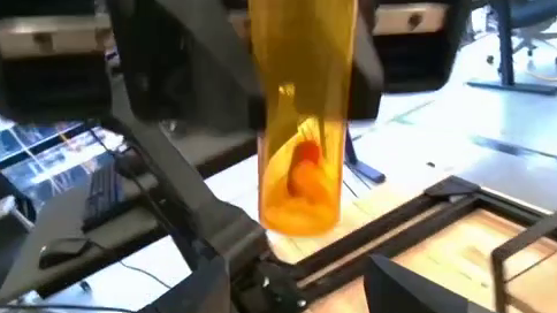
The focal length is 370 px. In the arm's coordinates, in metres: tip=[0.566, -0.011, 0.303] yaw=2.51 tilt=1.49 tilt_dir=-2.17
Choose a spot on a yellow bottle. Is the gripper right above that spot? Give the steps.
Yellow bottle: pixel (302, 28)
Where the gripper would land: (303, 269)
Error right in the picture ≈ 0.020 m
Error up in the picture ≈ 0.008 m
Picture right, in the arm's axes = (cos(yaw), sin(yaw)) = (cos(2.51), sin(2.51)) = (-0.807, 0.590)
Picture up, in the arm's axes = (-sin(yaw), cos(yaw)) = (-0.590, -0.807)
Move = error right * picture right + error up * picture up = 0.020 * (-0.807, 0.590) + 0.008 * (-0.590, -0.807) = (-0.021, 0.005) m
Target = tip + move = (0.566, -0.011) + (-0.021, 0.005) = (0.545, -0.006) m
Distance to move = sqrt((-0.021)^2 + 0.005^2) = 0.022 m
Lined up (within 0.02 m)? 0.022 >= 0.02, so no
